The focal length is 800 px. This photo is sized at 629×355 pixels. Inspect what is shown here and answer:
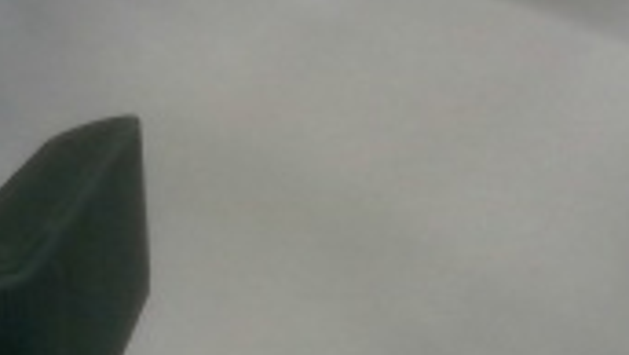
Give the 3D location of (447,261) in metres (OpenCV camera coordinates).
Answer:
(0.032, 0.020, 0.193)

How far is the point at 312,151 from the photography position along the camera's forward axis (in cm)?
23.0

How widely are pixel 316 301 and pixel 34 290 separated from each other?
130mm

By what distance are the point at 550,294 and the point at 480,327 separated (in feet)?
0.058

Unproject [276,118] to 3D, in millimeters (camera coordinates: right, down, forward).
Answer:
(-12, -18, 242)

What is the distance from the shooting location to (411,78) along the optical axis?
9.48 inches

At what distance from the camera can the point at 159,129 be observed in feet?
0.825

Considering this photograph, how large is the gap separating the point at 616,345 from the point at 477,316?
30 millimetres

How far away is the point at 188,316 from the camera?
0.657 feet

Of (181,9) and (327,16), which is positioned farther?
(181,9)

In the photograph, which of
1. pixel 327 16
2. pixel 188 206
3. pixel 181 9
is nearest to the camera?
pixel 188 206

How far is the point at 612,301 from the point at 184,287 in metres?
0.103

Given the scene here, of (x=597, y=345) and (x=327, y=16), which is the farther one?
(x=327, y=16)

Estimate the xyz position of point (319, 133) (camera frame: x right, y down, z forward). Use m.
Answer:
(0.002, -0.013, 0.234)

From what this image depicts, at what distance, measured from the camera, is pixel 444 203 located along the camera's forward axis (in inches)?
8.08

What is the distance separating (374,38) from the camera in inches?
10.14

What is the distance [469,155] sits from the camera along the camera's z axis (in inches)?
8.43

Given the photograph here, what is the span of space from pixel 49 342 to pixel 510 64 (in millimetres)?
189

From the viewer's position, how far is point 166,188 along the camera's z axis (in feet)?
0.764

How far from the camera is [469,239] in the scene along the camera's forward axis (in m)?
0.196

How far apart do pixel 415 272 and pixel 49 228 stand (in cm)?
13.0

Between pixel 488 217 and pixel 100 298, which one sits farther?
pixel 488 217

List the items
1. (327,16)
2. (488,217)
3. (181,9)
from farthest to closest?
1. (181,9)
2. (327,16)
3. (488,217)
